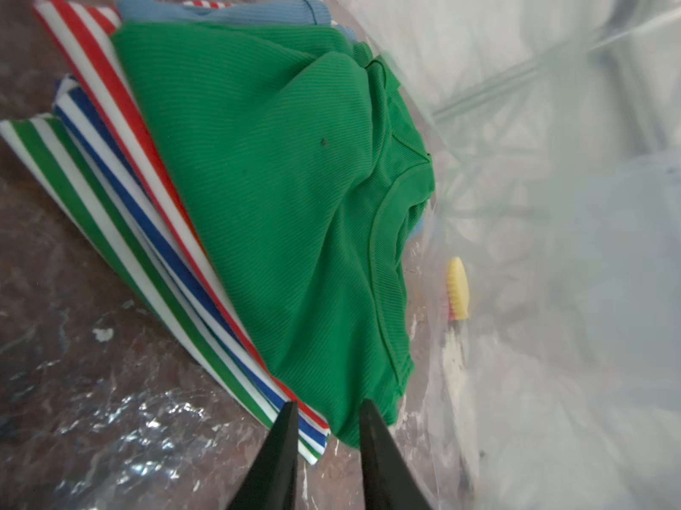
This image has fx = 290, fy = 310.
Query: Which of the surface at x=248, y=107 and the surface at x=469, y=456 is at the front, depth-wise?
Result: surface at x=248, y=107
Query: The surface at x=381, y=267 to the surface at x=469, y=456, how far (centimetres)? Just the number.
Result: 45.4
Query: The surface at x=599, y=235 or the surface at x=226, y=280, which one's closer?
Result: surface at x=226, y=280
Query: Guess how far the surface at x=381, y=267 is from the lens. [centimetres] Just the number.
Result: 17.0
